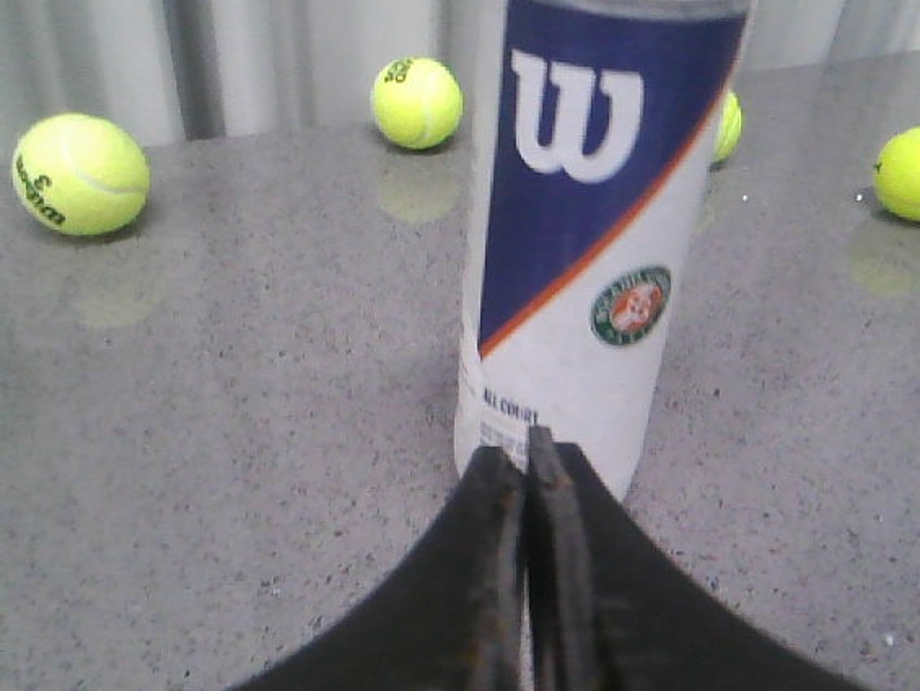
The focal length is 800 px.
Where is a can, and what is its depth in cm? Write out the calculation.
Pixel: (588, 237)
Endpoints: (470, 214), (692, 231)
Span in pixels = sqrt((692 - 470)**2 + (231 - 214)**2) = 223 px
Physical span ~ 6.6 cm
Distance = focal length * physical span / span in pixels = 800 * 6.6 / 223 = 23.7 cm
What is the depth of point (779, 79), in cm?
80.0
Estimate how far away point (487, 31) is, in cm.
20.7
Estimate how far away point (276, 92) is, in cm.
60.7
